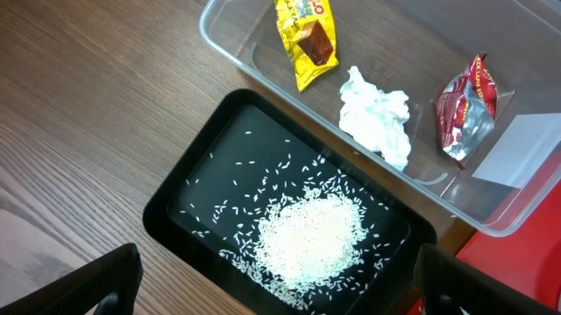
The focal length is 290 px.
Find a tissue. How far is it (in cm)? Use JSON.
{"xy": [374, 110], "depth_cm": 29.6}
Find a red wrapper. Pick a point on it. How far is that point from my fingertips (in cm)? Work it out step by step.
Where the fingertips would meet: pixel (278, 258), depth ≈ 9.5 cm
Red wrapper: pixel (466, 101), depth ≈ 27.9 cm
Ahead = object depth - fingertip depth = 27.9 - 9.5 = 18.4 cm
Right of the fingertips ≈ 18.4 cm
Down from the fingertips ≈ -9.0 cm
Straight-line distance = sqrt(ahead^2 + right^2 + down^2) = sqrt(18.4^2 + 18.4^2 + (-9.0)^2) = 27.5 cm
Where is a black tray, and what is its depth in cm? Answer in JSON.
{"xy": [195, 189], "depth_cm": 33.5}
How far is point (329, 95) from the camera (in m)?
0.329
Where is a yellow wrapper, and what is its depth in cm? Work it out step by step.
Pixel: (301, 13)
Edge pixels: (284, 46), (335, 34)
Size in the image = sqrt((335 - 284)^2 + (46 - 34)^2) = 52 px
Physical size ≈ 5.3 cm
Depth = focal length * physical size / size in the image = 290 * 5.3 / 52 = 29.6 cm
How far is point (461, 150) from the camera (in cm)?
29.3
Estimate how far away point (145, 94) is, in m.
0.333
